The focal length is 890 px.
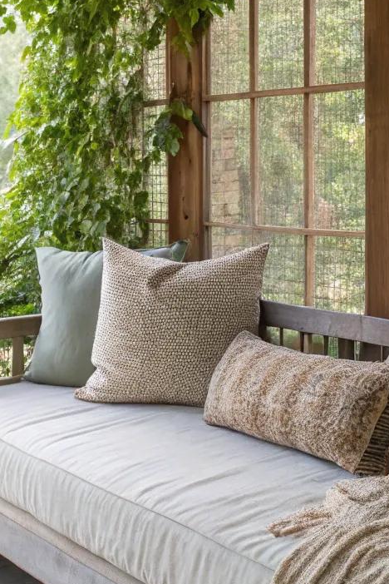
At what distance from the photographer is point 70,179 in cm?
368

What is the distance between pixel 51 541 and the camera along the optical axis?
2.30m

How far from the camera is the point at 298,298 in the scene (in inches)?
114

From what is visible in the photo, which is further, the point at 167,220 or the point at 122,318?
the point at 167,220

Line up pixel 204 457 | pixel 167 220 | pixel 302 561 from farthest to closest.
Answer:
pixel 167 220, pixel 204 457, pixel 302 561

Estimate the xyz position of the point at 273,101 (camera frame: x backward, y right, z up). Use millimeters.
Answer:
(-2940, 263, 637)

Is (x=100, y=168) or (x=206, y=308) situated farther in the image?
(x=100, y=168)

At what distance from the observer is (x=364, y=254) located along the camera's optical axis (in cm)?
265

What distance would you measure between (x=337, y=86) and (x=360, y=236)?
1.54 feet

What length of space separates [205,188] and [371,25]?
939 millimetres

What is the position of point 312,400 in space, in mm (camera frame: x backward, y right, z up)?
(-2206, 289, -264)

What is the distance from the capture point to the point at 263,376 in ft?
7.79

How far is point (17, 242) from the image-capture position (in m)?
3.86

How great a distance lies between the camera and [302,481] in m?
2.04

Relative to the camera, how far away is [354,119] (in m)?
2.67

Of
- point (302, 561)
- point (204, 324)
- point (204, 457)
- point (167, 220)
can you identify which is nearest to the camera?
point (302, 561)

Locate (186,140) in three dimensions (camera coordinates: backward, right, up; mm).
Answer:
(-3258, -29, 562)

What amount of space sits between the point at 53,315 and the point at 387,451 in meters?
1.34

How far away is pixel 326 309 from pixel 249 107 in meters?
0.78

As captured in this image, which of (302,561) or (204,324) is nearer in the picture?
(302,561)

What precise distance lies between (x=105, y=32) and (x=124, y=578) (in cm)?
223

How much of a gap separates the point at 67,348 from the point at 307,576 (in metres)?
1.55

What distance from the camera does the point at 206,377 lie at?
2.65 meters
